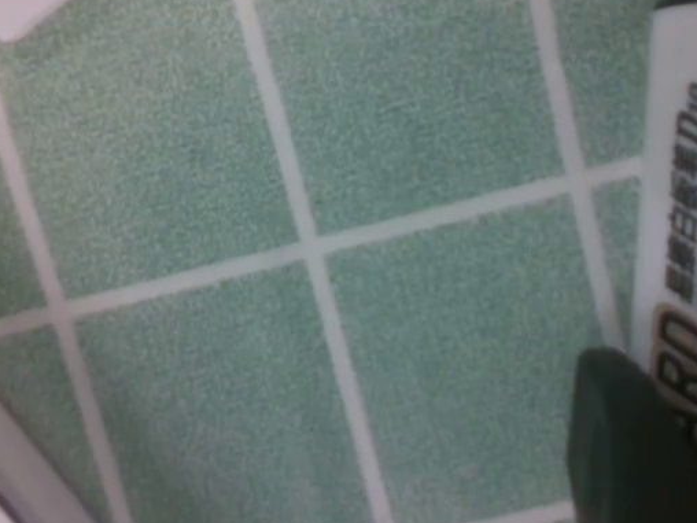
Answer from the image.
Prompt: please estimate depth for the point at 486,310
Response: 119mm

Prompt: please estimate depth for the point at 63,66
Response: 118mm

Prompt: please estimate depth for the point at 356,498
Response: 125mm

Prompt: please estimate depth for the point at 434,80
Response: 114mm

Prompt: please estimate depth for the point at 213,110
Response: 117mm

Prompt: please estimate depth for the point at 579,181
Response: 116mm

Prompt: How far are the point at 213,110 and the point at 434,80 from each other?
Response: 31mm

Prompt: How far from the point at 136,238 is the point at 486,310?
Response: 52mm

